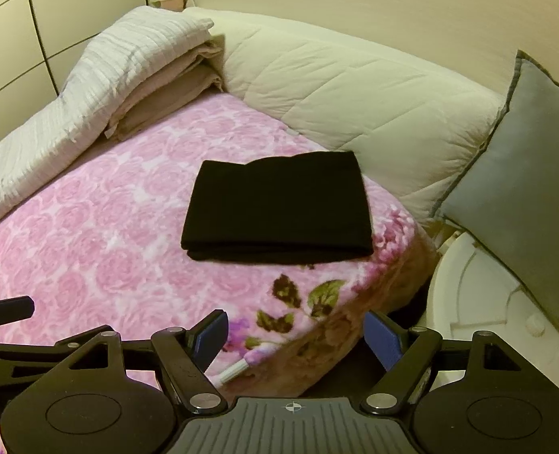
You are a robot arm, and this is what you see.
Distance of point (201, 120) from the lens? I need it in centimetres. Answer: approximately 91 cm
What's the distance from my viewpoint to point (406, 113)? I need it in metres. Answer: approximately 0.54 m
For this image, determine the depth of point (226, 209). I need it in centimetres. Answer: approximately 57 cm
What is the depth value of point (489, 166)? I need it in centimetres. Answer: approximately 46 cm
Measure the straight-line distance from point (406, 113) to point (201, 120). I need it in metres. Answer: approximately 0.64 m
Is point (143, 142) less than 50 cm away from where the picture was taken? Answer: no
